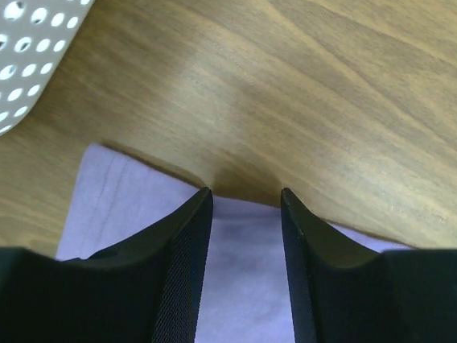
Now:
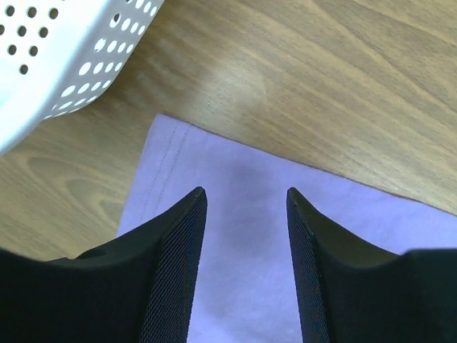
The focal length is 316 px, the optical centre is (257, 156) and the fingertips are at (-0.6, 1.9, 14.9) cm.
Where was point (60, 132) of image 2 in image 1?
out of view
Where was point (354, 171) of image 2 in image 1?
[324, 207]
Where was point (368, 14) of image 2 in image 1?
[341, 22]
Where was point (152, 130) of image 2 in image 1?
[85, 163]
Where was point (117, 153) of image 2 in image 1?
[48, 187]
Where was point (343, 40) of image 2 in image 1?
[310, 54]
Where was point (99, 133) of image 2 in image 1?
[26, 163]
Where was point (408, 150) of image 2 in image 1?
[387, 184]
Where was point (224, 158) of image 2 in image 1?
[170, 196]
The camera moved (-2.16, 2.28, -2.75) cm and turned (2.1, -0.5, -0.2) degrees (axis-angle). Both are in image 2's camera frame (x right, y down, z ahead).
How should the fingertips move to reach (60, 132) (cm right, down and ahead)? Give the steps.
Same point in image 1: out of view, so can't triangulate
Estimated depth ≈ 18.5 cm
Right of the camera ≈ -11.7 cm
Down from the camera ≈ -1.4 cm
From the fingertips = (right, down, depth) - fingertips = (-11.7, -1.4, 18.5) - (-0.6, 1.9, 14.9) = (-11.1, -3.3, 3.6) cm
Would the fingertips close on that exact spot? no
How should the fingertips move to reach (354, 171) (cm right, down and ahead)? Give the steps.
Same point in image 1: (324, 207)
Lens distortion: small
Corrected for the turn = (324, 207) rotated by (-2.1, 0.5, 0.2) degrees = (327, 219)
Disparity in y = 219 - 171 = 48 px
Pixels from centre = 219 - 156 = 63 px
Depth = (focal length · move down - pixels from centre · move ahead) / disparity = (316 · 2.28 - 63 · (-2.75)) / 48 = (720.48 - (-173.25)) / 48 = 893.73 / 48 = 18.6 cm
Right of the camera = (x - centre x) · depth / focal length = (354 - 257) · 18.6 / 316 = 5.7 cm
Down from the camera = (y - centre y) · depth / focal length = (171 - 156) · 18.6 / 316 = 0.9 cm
From the fingertips = (right, down, depth) - fingertips = (5.7, 0.9, 18.6) - (-0.6, 1.9, 14.9) = (6.3, -1.0, 3.7) cm
Would the fingertips close on that exact spot? no
